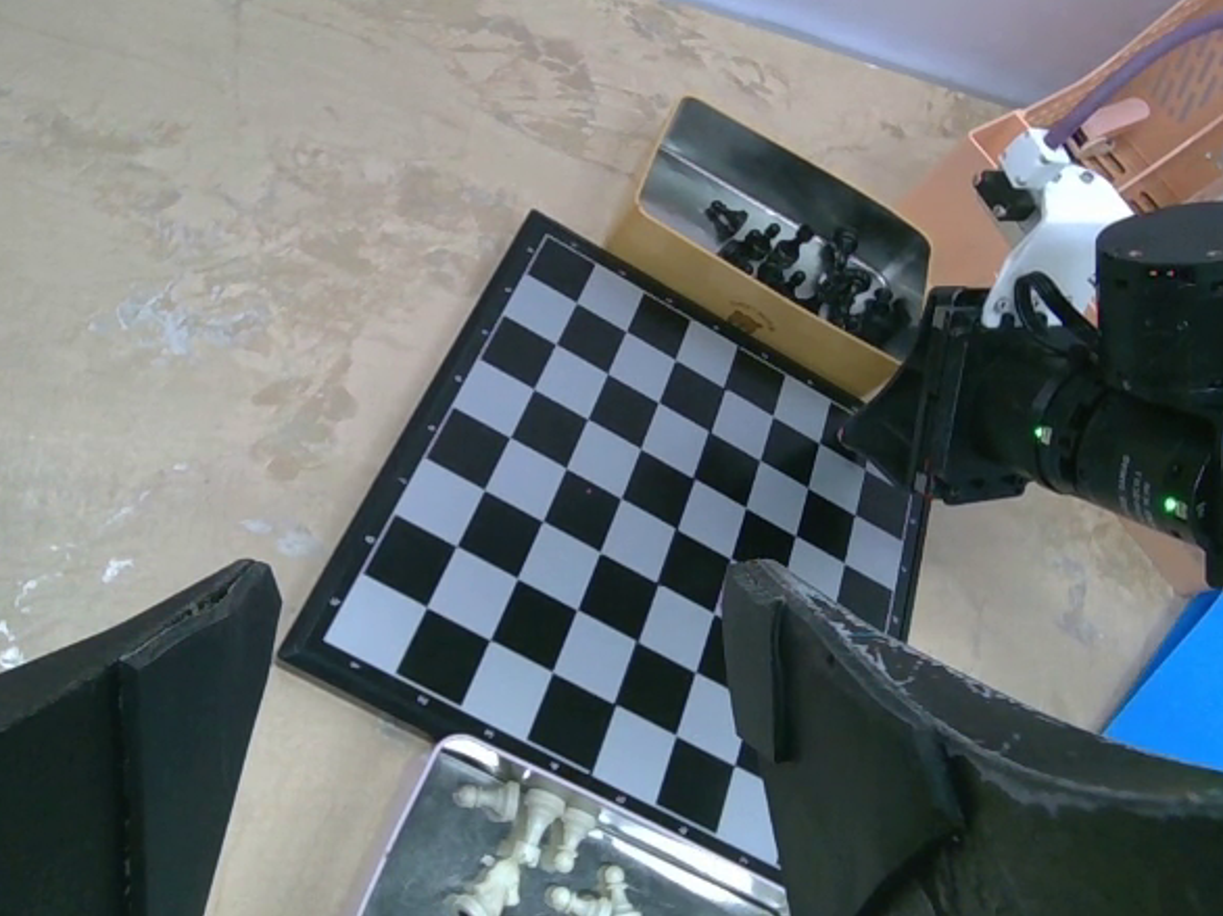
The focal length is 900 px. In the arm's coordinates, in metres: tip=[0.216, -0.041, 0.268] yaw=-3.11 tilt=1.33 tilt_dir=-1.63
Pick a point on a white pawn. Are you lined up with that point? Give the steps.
White pawn: at (497, 800)
Going straight down, the gripper lands at: (324, 771)
Error right in the picture ≈ 0.071 m
Error up in the picture ≈ -0.009 m
Picture right, in the arm's axes = (cos(yaw), sin(yaw)) = (cos(-3.11), sin(-3.11)) = (-1.000, -0.032)
Picture up, in the arm's axes = (-sin(yaw), cos(yaw)) = (0.032, -1.000)
Move = error right × picture right + error up × picture up = 0.071 × (-1.000, -0.032) + (-0.009) × (0.032, -1.000) = (-0.071, 0.007) m
Goal = tip + move = (0.216, -0.041) + (-0.071, 0.007) = (0.145, -0.034) m
Distance to move = √((-0.071)² + 0.007²) = 0.071 m
Lined up (within 0.02 m)? 0.071 ≥ 0.02, so no
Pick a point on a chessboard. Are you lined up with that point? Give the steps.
Chessboard: at (620, 460)
Going straight down, the gripper lands at: (324, 771)
Error right in the picture ≈ 0.128 m
Error up in the picture ≈ 0.153 m
Picture right, in the arm's axes = (cos(yaw), sin(yaw)) = (cos(-3.11), sin(-3.11)) = (-1.000, -0.032)
Picture up, in the arm's axes = (-sin(yaw), cos(yaw)) = (0.032, -1.000)
Move = error right × picture right + error up × picture up = 0.128 × (-1.000, -0.032) + 0.153 × (0.032, -1.000) = (-0.123, -0.157) m
Goal = tip + move = (0.216, -0.041) + (-0.123, -0.157) = (0.093, -0.198) m
Distance to move = √((-0.123)² + (-0.157)²) = 0.199 m
Lined up (within 0.02 m)? 0.199 ≥ 0.02, so no
